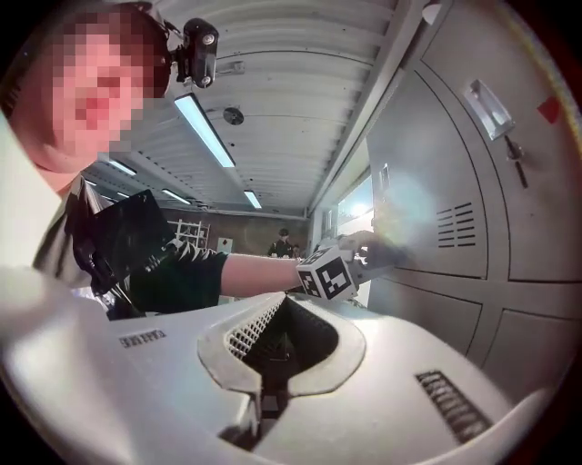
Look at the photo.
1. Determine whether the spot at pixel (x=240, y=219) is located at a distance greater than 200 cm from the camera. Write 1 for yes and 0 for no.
1
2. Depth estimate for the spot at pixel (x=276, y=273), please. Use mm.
300
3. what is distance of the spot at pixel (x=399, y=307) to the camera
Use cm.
21.8
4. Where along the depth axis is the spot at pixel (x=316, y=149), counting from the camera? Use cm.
183.9
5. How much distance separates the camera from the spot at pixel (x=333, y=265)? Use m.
0.200
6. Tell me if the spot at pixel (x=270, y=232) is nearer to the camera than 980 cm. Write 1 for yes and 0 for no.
1
